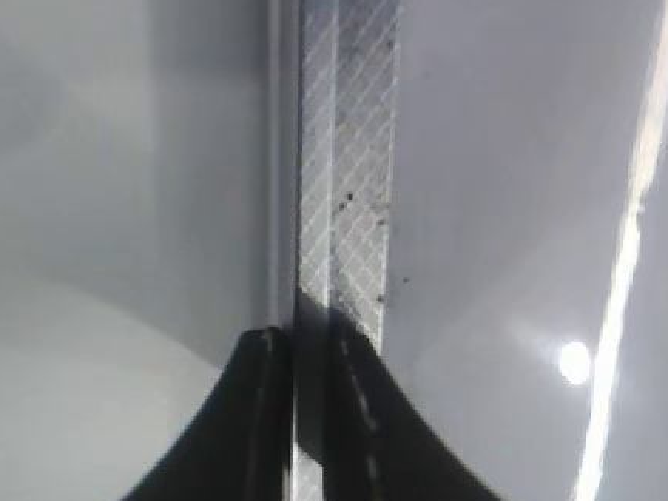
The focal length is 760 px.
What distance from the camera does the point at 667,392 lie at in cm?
15.5

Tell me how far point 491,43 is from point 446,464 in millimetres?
63

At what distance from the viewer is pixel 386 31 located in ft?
0.336

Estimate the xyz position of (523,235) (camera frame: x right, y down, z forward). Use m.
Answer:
(0.032, -0.003, 0.130)

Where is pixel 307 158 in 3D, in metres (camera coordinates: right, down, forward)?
(-0.004, -0.013, 0.104)

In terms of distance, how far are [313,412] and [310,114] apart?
0.136 feet

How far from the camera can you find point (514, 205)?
12.8 cm

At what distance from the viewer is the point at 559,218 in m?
0.131

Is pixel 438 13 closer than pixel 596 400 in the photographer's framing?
Yes

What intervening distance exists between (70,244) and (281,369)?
1.47 inches

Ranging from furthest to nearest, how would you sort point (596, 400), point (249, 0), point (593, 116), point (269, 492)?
point (596, 400), point (593, 116), point (249, 0), point (269, 492)

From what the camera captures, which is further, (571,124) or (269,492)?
(571,124)

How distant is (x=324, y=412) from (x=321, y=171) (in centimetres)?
3.3

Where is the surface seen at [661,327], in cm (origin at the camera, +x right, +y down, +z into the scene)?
(6.0, 1.4, 14.7)

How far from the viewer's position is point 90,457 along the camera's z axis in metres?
0.128

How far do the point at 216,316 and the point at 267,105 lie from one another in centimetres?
3.7

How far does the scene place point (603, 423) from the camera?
6.01 inches

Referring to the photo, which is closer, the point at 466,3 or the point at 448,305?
the point at 466,3

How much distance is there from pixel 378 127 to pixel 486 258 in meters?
0.034

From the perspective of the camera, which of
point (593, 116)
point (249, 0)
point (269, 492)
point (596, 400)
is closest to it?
point (269, 492)

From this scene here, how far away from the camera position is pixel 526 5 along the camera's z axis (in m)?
0.113

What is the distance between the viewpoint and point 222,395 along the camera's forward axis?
9.8 cm

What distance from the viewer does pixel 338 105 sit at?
0.339ft
